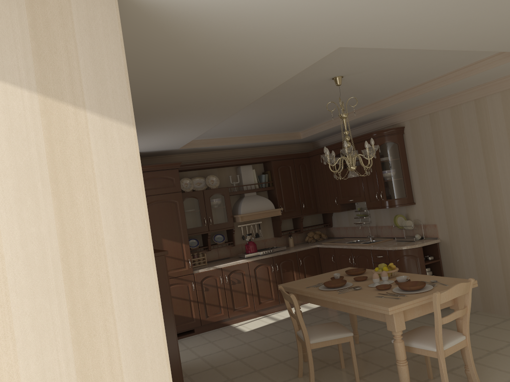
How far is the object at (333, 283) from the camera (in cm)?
389.7
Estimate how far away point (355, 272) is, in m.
4.31
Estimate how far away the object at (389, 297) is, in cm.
326.4
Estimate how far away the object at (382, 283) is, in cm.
373.7
